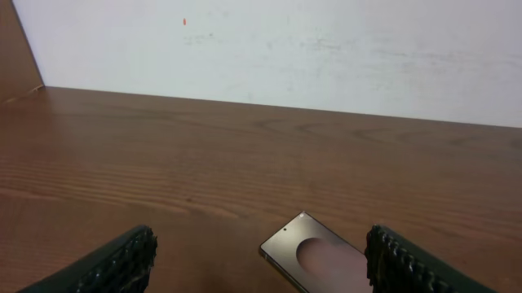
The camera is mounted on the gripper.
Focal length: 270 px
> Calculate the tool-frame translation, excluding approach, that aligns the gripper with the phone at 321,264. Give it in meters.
right 0.059 and down 0.150
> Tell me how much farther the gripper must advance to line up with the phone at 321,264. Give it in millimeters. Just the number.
115
